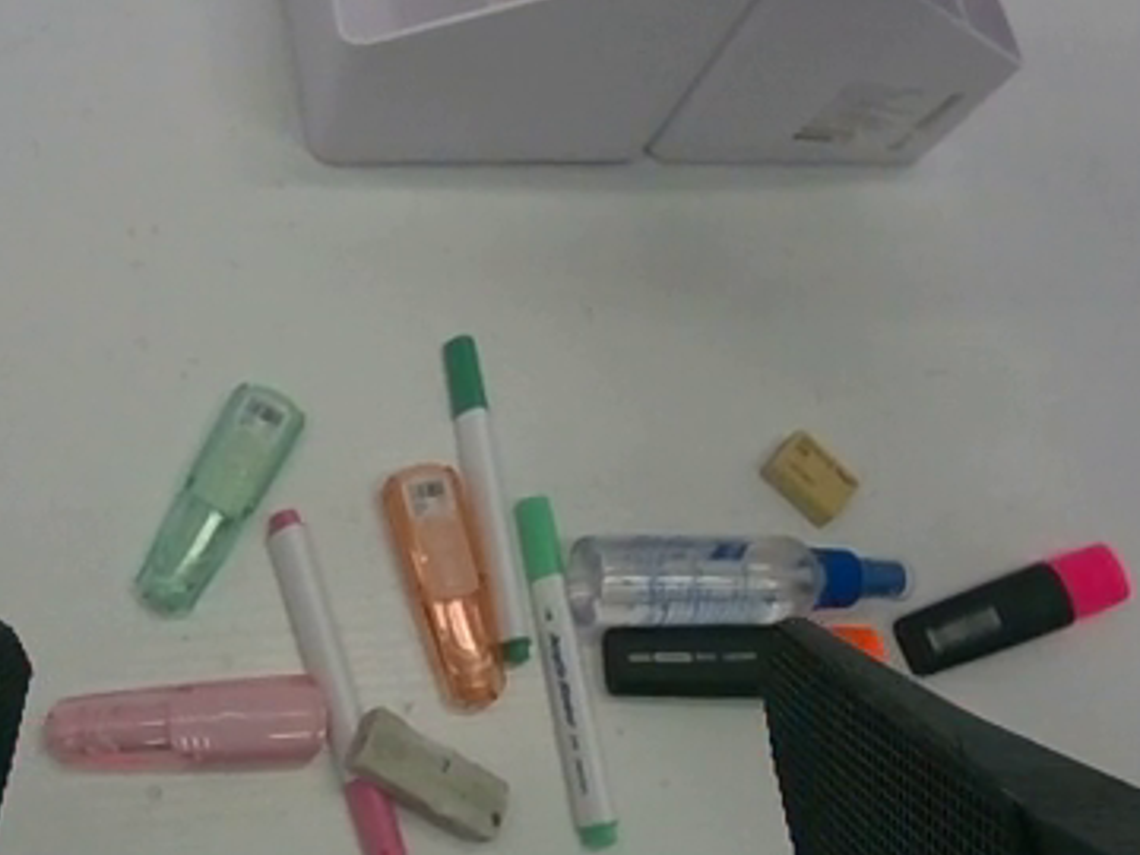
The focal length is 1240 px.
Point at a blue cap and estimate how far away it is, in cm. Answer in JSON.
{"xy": [853, 577], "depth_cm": 44.9}
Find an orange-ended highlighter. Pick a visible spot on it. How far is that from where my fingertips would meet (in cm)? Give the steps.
Where the fingertips would meet: at (379, 711), depth ≈ 14.8 cm
Orange-ended highlighter: at (432, 520), depth ≈ 42.4 cm
Ahead = object depth - fingertip depth = 42.4 - 14.8 = 27.6 cm
Right of the fingertips ≈ 0.3 cm
Down from the fingertips ≈ -2.0 cm
Total distance = √(ahead² + right² + down²) = √(27.6² + 0.3² + (-2.0)²) = 27.7 cm
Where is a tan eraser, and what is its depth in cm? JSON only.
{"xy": [397, 758], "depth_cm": 38.4}
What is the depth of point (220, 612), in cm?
40.7
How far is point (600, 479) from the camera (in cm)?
46.3
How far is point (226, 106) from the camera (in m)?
0.476
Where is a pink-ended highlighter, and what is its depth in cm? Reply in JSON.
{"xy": [289, 552], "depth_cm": 41.4}
